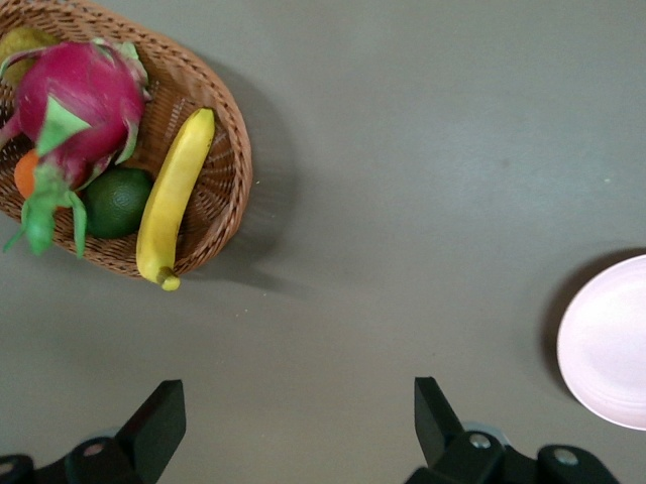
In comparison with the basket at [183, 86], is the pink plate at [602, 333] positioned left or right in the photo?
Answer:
right
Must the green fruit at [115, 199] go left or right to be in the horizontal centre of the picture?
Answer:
right
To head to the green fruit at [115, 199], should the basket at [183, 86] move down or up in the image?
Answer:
down
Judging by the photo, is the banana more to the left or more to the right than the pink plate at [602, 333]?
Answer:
left
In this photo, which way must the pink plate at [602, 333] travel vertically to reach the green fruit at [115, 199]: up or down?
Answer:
up
